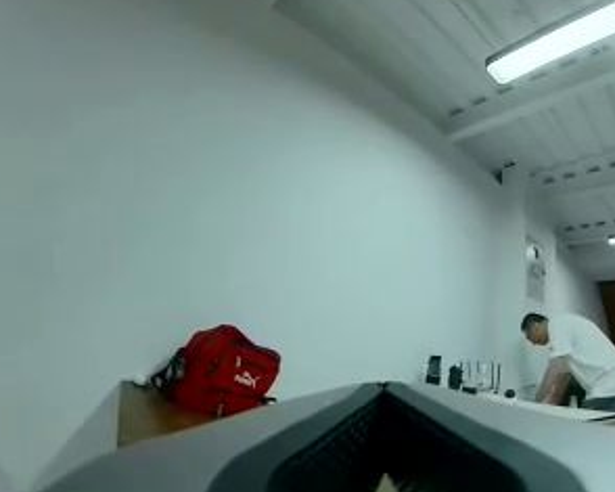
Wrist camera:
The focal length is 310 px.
Relative to the camera, the spot at x=565, y=262 sits at a depth of 3.41 m.
Between the spot at x=398, y=222 and the spot at x=293, y=365, the one closer to the camera is the spot at x=293, y=365.
Along the camera's viewing axis, the spot at x=473, y=15 is 1.38 m out.
Between the spot at x=553, y=24 and the spot at x=419, y=294, the nearer to the camera turns out to be the spot at x=553, y=24.
The segment joining the spot at x=293, y=365 and the spot at x=398, y=222 has a length of 1.01 m.
The distance from the camera to the spot at x=448, y=97 is 2.05 m.
The actual distance between the spot at x=565, y=262 and the spot at x=419, y=294 is close to 3.21 m.
